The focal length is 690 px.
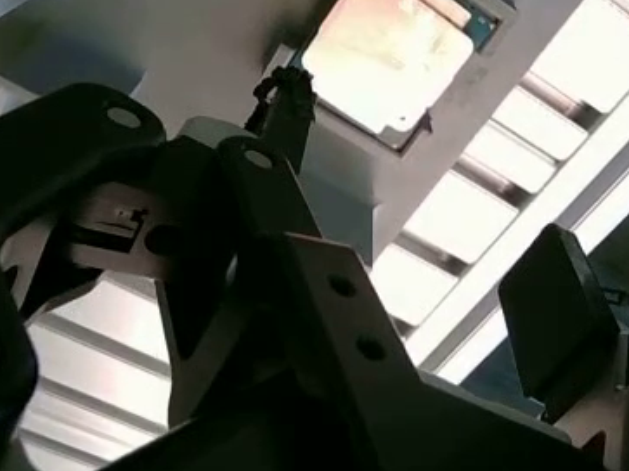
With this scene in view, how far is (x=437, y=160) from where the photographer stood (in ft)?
0.805

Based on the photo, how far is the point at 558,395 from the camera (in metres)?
0.125

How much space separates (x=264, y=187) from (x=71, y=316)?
22.5 centimetres

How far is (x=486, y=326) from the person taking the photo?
0.295 metres

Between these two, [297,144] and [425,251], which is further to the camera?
[425,251]

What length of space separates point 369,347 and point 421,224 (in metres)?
0.190

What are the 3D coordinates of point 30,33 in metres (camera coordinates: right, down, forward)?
(-0.093, -0.067, 0.233)

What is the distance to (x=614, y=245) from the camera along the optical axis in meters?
1.253

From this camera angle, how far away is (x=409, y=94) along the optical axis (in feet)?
0.710

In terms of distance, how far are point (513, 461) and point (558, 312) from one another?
0.193 ft

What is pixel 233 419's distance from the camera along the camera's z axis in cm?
7.6

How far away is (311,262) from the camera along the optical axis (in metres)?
0.093

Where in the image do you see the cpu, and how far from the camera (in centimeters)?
(387, 49), 20.9 centimeters

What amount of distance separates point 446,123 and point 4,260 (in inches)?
7.05

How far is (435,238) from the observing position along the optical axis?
0.274m

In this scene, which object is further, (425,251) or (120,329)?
(120,329)

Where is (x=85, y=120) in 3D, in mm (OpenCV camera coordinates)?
(-34, -17, 105)

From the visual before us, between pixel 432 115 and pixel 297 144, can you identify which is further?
pixel 432 115
